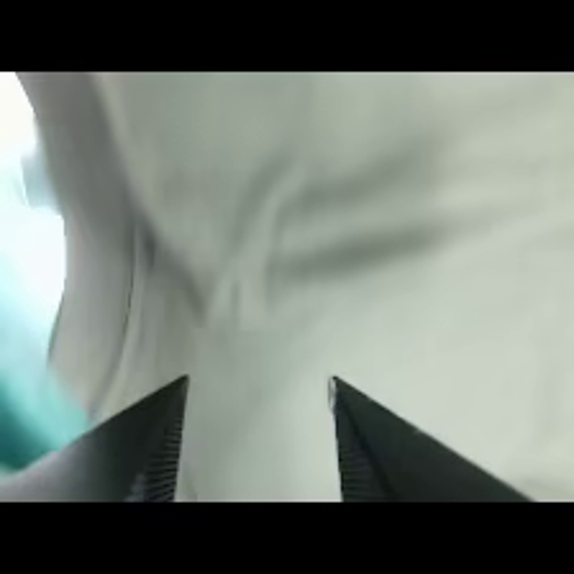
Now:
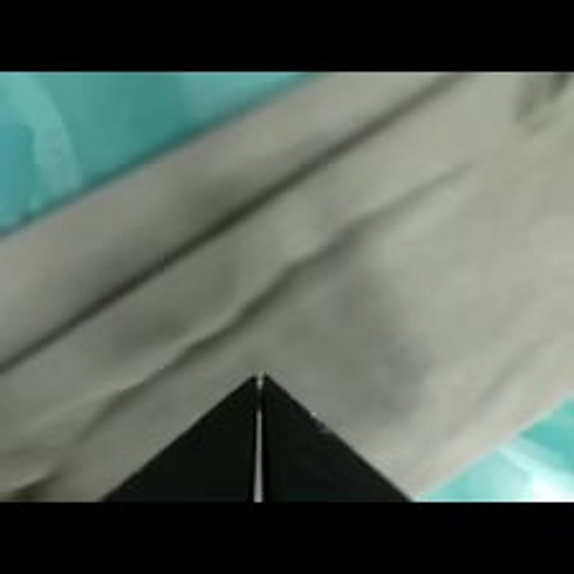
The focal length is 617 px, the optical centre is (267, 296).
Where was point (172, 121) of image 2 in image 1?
out of view
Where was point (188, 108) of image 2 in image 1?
out of view
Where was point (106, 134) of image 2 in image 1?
out of view
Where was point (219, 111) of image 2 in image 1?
out of view
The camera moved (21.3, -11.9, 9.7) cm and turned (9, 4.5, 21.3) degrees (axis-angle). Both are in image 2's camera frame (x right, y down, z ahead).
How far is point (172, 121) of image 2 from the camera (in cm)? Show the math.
Match in image 1: out of view, so can't triangulate
Depth by eye ≈ 18.2 cm
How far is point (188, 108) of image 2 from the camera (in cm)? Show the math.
Match in image 1: out of view, so can't triangulate
Depth by eye ≈ 18.3 cm
